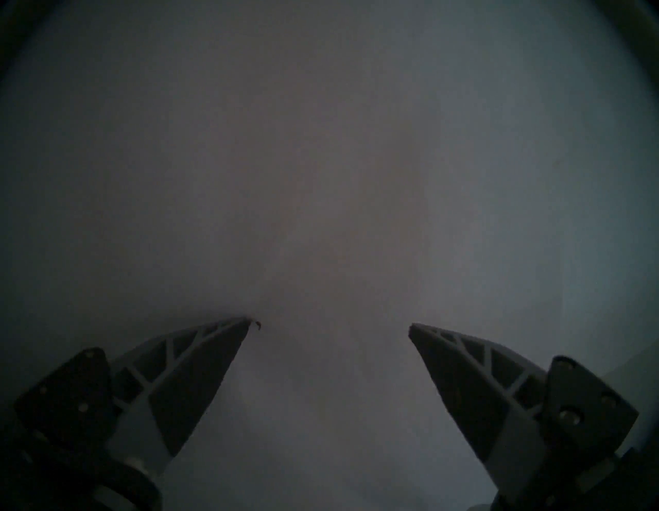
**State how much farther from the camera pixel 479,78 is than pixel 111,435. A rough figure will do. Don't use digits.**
Eleven centimetres.

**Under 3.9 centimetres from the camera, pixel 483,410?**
No.

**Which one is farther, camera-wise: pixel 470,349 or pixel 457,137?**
Pixel 457,137.

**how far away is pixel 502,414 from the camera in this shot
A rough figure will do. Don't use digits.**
Six centimetres.

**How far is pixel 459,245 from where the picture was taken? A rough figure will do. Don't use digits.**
Fifteen centimetres.

